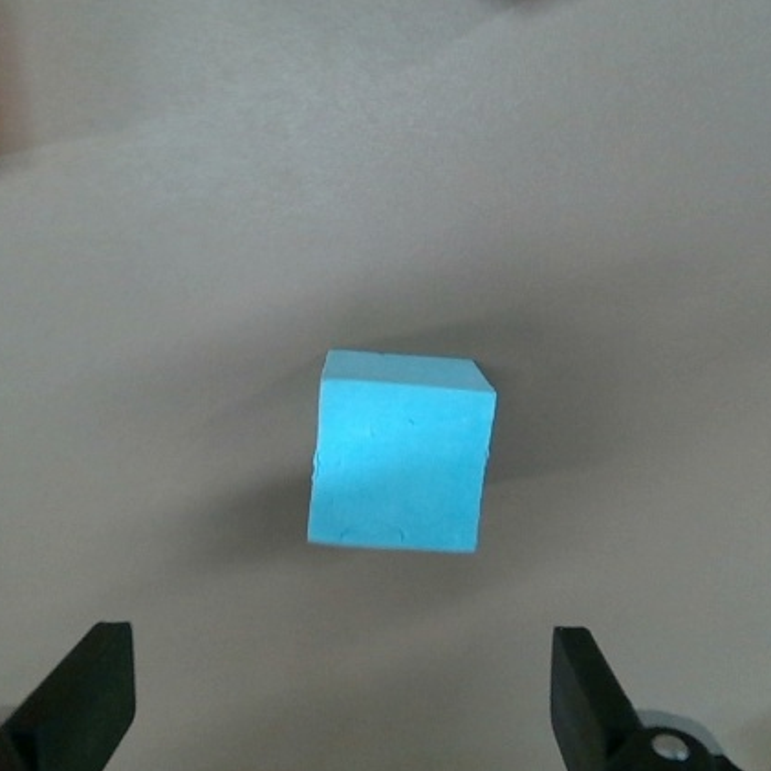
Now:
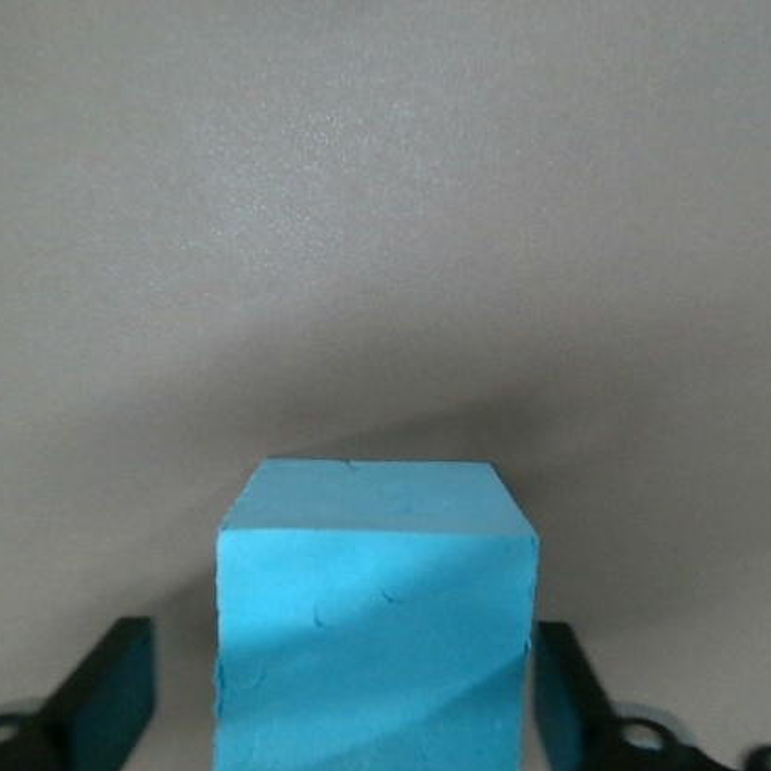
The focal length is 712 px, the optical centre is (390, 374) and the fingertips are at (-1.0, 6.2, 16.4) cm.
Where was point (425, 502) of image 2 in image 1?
[433, 374]
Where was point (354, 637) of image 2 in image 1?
[391, 443]
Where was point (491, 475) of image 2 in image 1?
[472, 364]
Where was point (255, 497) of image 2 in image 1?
[334, 366]
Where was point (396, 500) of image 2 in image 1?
[416, 371]
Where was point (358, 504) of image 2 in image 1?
[394, 374]
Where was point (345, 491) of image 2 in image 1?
[386, 366]
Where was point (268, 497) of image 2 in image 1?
[342, 366]
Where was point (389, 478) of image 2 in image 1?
[411, 362]
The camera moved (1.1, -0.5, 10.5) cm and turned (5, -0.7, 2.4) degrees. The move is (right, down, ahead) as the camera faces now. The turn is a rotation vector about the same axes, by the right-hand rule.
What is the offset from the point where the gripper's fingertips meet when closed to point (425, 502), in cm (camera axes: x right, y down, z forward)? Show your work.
Match in image 1: (433, 374)
Lens distortion: small
Corrected for the turn = (433, 374) rotated by (-5, 0.7, -2.4) degrees = (443, 434)
Shift in y = 434 − 502 = -68 px
Pixels from centre = 434 − 374 = 60 px
Depth = (focal length × move down − pixels from centre × move ahead) ÷ shift = (712 × (-0.5) − 60 × 10.5) ÷ (-68) = (-356 − 630) ÷ (-68) = -986 ÷ (-68) = 14.5 cm
Right of the camera = (x − centre x) × depth ÷ focal length = (425 − 390) × 14.5 ÷ 712 = 0.7 cm
Down from the camera = (y − centre y) × depth ÷ focal length = (502 − 374) × 14.5 ÷ 712 = 2.6 cm
Offset = (right, down, depth) − fingertips = (0.7, 2.6, 14.5) − (-1.0, 6.2, 16.4) = (1.7, -3.6, -1.9) cm
Between the fingers? no
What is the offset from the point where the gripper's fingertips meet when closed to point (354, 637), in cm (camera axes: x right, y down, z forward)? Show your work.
Match in image 1: (391, 443)
Lens distortion: small
Corrected for the turn = (391, 443) rotated by (-5, 0.7, -2.4) degrees = (404, 506)
Shift in y = 506 − 637 = -131 px
Pixels from centre = 506 − 374 = 132 px
Depth = (focal length × move down − pixels from centre × move ahead) ÷ shift = (712 × (-0.5) − 132 × 10.5) ÷ (-131) = (-356 − 1386) ÷ (-131) = -1742 ÷ (-131) = 13.3 cm
Right of the camera = (x − centre x) × depth ÷ focal length = (354 − 390) × 13.3 ÷ 712 = -0.7 cm
Down from the camera = (y − centre y) × depth ÷ focal length = (637 − 374) × 13.3 ÷ 712 = 4.9 cm
Offset = (right, down, depth) − fingertips = (-0.7, 4.9, 13.3) − (-1.0, 6.2, 16.4) = (0.3, -1.3, -3.1) cm
Between the fingers? maybe
